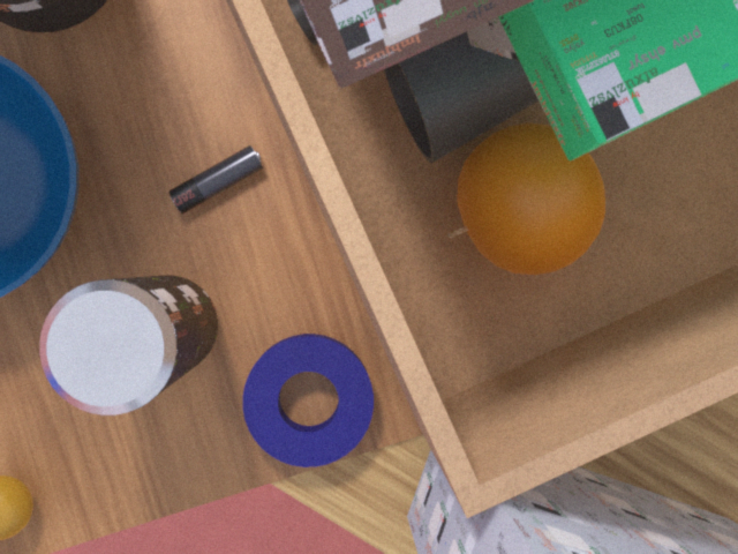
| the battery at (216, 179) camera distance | 45.8 centimetres |
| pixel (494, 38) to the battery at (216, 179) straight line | 16.6 centimetres |
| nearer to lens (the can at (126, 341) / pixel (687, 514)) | the can at (126, 341) |
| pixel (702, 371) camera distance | 32.4 centimetres |
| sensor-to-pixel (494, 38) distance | 37.2 centimetres |
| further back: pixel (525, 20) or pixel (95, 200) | pixel (95, 200) |
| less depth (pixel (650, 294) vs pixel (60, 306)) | pixel (60, 306) |
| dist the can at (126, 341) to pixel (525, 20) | 19.5 centimetres |
